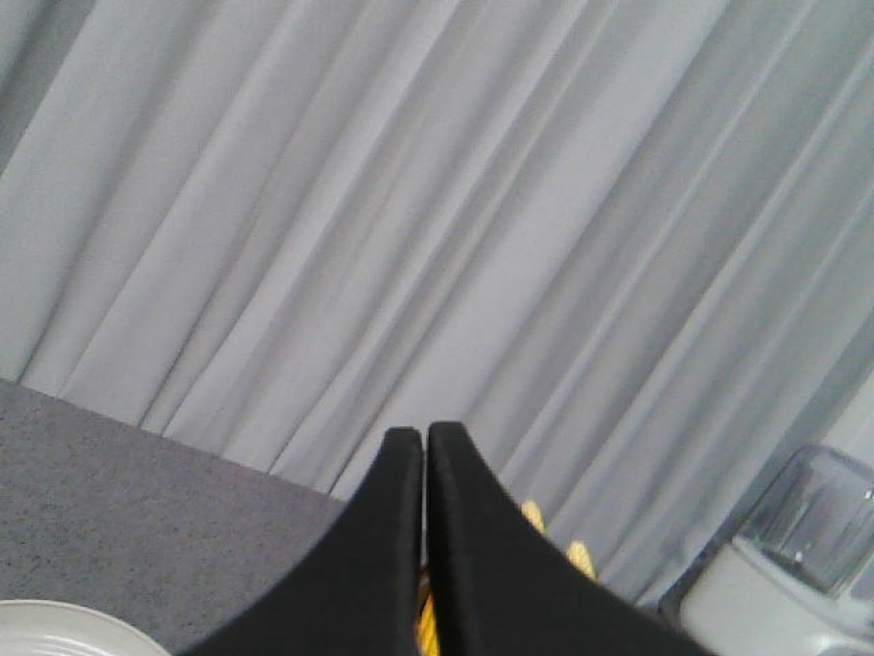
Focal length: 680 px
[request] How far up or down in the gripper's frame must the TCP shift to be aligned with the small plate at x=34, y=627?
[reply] Down 11.1 in
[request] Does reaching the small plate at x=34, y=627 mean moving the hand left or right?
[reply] Left
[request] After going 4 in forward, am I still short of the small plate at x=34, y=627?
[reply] Yes
